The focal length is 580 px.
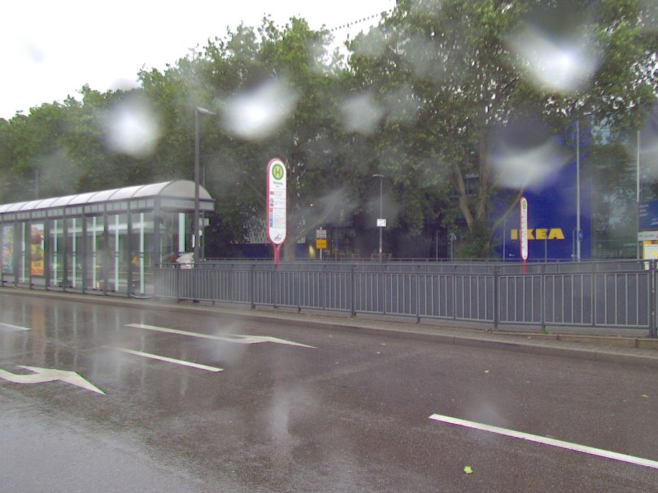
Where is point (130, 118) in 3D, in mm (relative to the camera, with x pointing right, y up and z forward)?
(-15927, 10049, 47220)

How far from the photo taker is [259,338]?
12.2m

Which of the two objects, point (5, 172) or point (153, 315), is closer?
point (153, 315)

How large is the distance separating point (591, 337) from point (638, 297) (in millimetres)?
758

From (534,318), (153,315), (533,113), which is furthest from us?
(533,113)

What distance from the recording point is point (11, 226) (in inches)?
1004

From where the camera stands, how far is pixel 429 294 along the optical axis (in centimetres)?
923

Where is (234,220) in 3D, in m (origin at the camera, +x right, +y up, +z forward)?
(-8.12, 2.20, 50.77)

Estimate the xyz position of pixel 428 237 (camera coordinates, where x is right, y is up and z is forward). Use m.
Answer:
(11.88, 1.05, 67.99)

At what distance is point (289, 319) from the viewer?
35.2 feet

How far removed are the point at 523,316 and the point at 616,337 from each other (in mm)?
1313

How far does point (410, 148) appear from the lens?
102ft

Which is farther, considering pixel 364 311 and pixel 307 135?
pixel 307 135

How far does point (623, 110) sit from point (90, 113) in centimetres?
5253

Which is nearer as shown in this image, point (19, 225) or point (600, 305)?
point (600, 305)

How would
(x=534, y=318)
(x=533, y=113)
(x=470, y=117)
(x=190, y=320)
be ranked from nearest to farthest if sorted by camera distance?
(x=534, y=318)
(x=190, y=320)
(x=533, y=113)
(x=470, y=117)

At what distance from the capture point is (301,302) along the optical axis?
1131cm

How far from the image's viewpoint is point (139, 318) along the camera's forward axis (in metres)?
12.8

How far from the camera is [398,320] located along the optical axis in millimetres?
9957

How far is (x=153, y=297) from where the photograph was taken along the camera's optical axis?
670 inches

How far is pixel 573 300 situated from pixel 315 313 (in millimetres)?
5147

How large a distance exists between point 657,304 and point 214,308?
9037 mm

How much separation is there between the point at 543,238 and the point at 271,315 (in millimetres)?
51934
